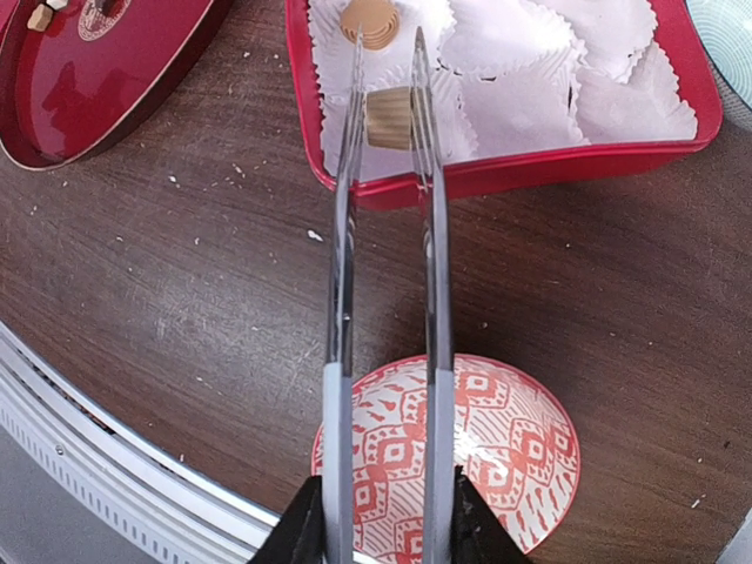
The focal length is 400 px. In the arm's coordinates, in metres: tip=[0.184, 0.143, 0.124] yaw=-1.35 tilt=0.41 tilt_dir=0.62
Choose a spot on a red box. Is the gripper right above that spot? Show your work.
Red box: at (596, 161)
Spot straight below the gripper: (420, 384)
Offset right in the picture ≈ 0.078 m
Offset up in the picture ≈ 0.100 m
Picture right, in the arm's axes = (cos(yaw), sin(yaw)) = (cos(-1.35), sin(-1.35)) = (0.219, -0.976)
Picture up, in the arm's axes = (-sin(yaw), cos(yaw)) = (0.976, 0.219)
Move = offset right × picture right + offset up × picture up = 0.078 × (0.219, -0.976) + 0.100 × (0.976, 0.219) = (0.115, -0.054) m
Goal = tip + move = (0.184, 0.143) + (0.115, -0.054) = (0.299, 0.089) m
Distance to move = √(0.115² + (-0.054)²) = 0.127 m
Lined up (within 0.02 m)? 0.127 ≥ 0.02, so no
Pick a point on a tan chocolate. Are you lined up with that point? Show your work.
Tan chocolate: at (377, 17)
Spot straight below the gripper: (420, 384)
Offset right in the picture ≈ -0.016 m
Offset up in the picture ≈ 0.188 m
Picture right, in the arm's axes = (cos(yaw), sin(yaw)) = (cos(-1.35), sin(-1.35)) = (0.219, -0.976)
Picture up, in the arm's axes = (-sin(yaw), cos(yaw)) = (0.976, 0.219)
Move = offset right × picture right + offset up × picture up = -0.016 × (0.219, -0.976) + 0.188 × (0.976, 0.219) = (0.180, 0.057) m
Goal = tip + move = (0.184, 0.143) + (0.180, 0.057) = (0.364, 0.200) m
Distance to move = √(0.180² + 0.057²) = 0.189 m
Lined up (within 0.02 m)? 0.189 ≥ 0.02, so no
